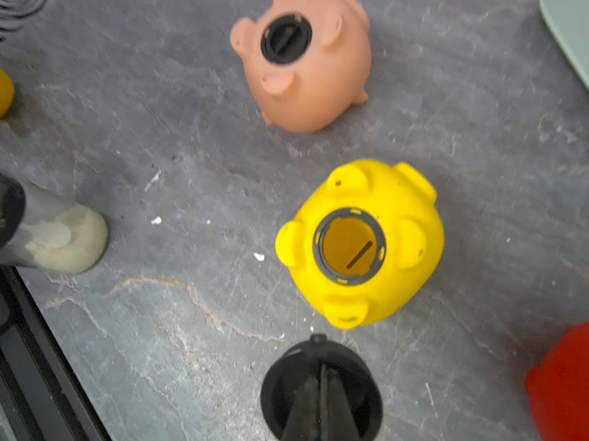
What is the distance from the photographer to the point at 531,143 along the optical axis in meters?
0.278

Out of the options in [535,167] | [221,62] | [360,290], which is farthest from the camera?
[221,62]

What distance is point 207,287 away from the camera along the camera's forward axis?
0.297m

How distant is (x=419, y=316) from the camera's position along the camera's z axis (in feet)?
0.841

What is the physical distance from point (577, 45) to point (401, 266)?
11.31 inches

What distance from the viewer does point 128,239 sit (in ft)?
1.072

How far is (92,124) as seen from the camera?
37.7 centimetres

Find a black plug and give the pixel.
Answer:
[286, 399]

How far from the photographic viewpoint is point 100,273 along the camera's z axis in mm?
322

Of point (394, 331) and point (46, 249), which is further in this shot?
point (46, 249)

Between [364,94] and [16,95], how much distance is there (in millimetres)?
440

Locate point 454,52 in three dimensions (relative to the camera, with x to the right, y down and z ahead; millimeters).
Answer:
(180, -176, 320)

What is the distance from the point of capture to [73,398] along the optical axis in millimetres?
289

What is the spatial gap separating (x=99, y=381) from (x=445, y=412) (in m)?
0.300

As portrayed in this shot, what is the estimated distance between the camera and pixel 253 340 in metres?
0.276

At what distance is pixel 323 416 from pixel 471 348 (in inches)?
8.91

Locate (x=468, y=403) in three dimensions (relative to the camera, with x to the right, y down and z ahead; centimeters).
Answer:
(13.9, 13.6, 23.3)
